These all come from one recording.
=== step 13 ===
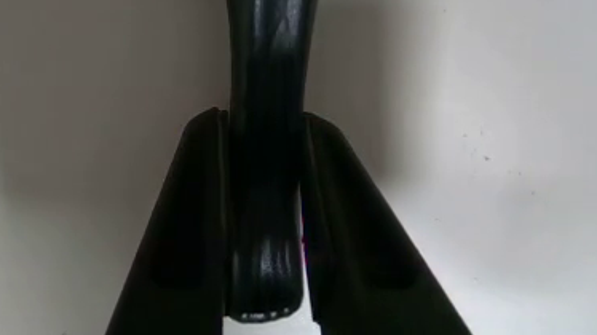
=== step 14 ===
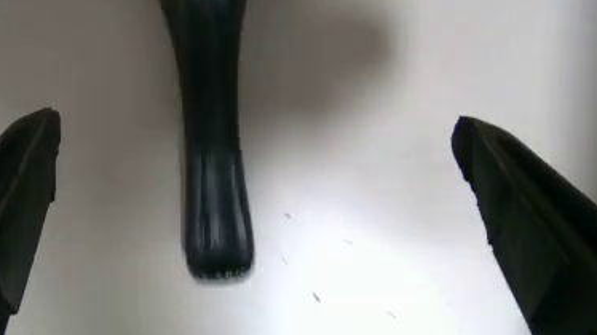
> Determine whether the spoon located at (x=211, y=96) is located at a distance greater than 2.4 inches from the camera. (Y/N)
Y
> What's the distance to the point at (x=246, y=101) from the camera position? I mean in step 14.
About 6.7 inches
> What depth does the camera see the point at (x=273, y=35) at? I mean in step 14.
About 6.6 inches
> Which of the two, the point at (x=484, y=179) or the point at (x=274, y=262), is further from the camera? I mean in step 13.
The point at (x=484, y=179)
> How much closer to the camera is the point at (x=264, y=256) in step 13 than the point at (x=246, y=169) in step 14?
2.2 inches
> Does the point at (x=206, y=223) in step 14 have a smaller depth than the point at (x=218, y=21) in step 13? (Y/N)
N
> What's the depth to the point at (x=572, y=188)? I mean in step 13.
About 6.4 inches
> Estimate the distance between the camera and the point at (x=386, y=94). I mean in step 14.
About 7.1 inches
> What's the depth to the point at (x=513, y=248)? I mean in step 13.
About 6.6 inches
